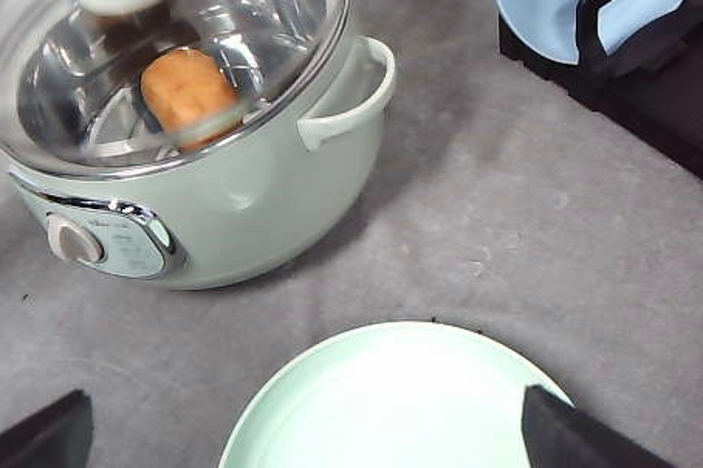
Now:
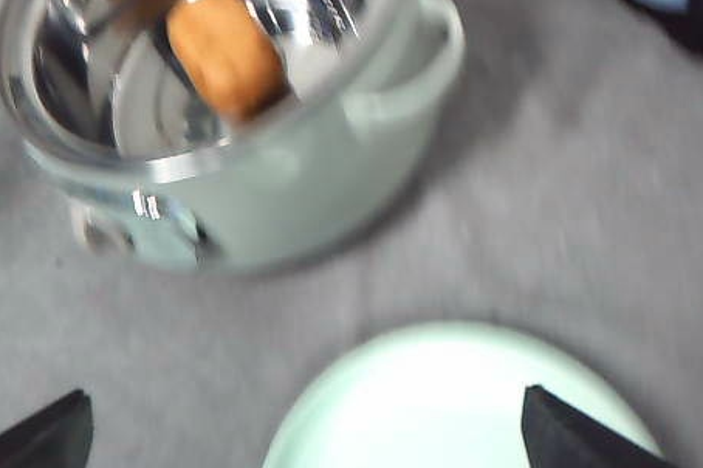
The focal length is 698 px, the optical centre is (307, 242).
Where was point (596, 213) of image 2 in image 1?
[517, 231]
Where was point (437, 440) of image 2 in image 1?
[385, 425]
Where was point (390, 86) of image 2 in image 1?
[337, 109]
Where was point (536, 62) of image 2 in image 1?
[461, 116]
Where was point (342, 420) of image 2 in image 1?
[298, 412]
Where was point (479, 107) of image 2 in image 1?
[414, 152]
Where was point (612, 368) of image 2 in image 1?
[537, 355]
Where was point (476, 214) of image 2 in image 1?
[414, 236]
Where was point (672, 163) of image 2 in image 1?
[577, 190]
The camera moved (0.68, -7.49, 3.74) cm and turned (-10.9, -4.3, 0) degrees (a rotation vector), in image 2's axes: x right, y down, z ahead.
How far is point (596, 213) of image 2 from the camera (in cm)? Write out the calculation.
In image 1: (517, 231)
Lens distortion: small
Corrected for the turn = (517, 231) rotated by (10.9, 4.3, 0) degrees = (581, 94)
Shift in y = 94 - 213 = -119 px
Pixels from centre = 94 - 242 = -148 px
Depth = (focal length × move down - pixels from centre × move ahead) / shift = (698 × (-7.49) - (-148) × 3.74) / (-119) = (-5228.02 - (-553.52)) / (-119) = -4674.5 / (-119) = 39.3 cm
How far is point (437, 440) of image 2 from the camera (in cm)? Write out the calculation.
In image 1: (385, 425)
Lens distortion: small
Corrected for the turn = (385, 425) rotated by (10.9, 4.3, 0) degrees = (435, 289)
Shift in y = 289 - 440 = -151 px
Pixels from centre = 289 - 242 = 47 px
Depth = (focal length × move down - pixels from centre × move ahead) / shift = (698 × (-7.49) - 47 × 3.74) / (-151) = (-5228.02 - 175.78) / (-151) = -5403.8 / (-151) = 35.8 cm
